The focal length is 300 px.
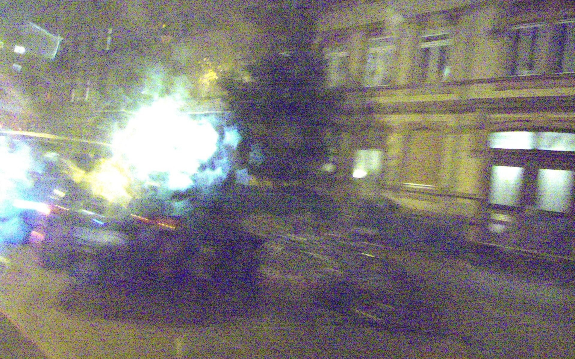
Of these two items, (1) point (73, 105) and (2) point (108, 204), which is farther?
(1) point (73, 105)

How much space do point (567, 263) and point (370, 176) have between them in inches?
241

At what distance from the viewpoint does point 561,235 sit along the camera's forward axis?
8.65m

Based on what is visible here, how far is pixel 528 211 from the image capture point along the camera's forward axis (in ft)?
29.6

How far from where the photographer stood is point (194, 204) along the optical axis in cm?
365

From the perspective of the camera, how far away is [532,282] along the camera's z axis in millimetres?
5860

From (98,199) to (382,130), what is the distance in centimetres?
1032

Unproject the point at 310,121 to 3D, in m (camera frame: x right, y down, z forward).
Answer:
(0.67, -1.97, 9.19)

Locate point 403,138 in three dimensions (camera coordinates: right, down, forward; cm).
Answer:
(421, -172, 1082)

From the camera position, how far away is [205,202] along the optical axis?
408 cm

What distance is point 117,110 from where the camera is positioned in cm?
1868

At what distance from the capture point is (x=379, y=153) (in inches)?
455

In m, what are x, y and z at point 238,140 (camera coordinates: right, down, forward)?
(-1.83, -1.67, 10.84)

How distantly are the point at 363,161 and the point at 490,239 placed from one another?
498 cm

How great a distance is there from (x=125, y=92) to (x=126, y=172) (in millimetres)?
20950

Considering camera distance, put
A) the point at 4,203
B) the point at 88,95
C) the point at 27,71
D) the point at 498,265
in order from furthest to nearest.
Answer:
the point at 88,95 → the point at 27,71 → the point at 498,265 → the point at 4,203

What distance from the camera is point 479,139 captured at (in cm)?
951

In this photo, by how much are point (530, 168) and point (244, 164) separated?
899cm

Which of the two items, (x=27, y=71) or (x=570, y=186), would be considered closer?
(x=570, y=186)

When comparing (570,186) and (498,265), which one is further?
(570,186)

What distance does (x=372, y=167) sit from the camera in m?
11.7

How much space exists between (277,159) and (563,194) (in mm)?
8706

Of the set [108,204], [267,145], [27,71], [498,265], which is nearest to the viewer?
[108,204]
